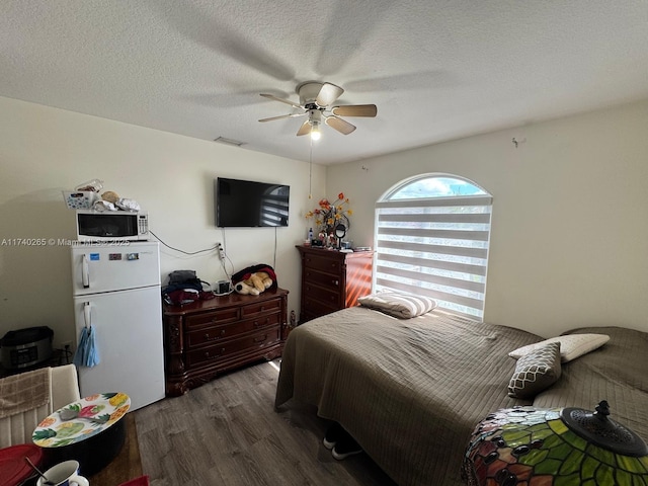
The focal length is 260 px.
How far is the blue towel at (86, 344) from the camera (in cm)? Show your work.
Edges: (84, 326), (90, 367)
Real span ~ 29.8 cm
Span in pixels = sqrt((90 - 84)**2 + (367 - 326)**2) = 41 px
Depth = focal length * real span / span in pixels = 260 * 29.8 / 41 = 189.0 cm
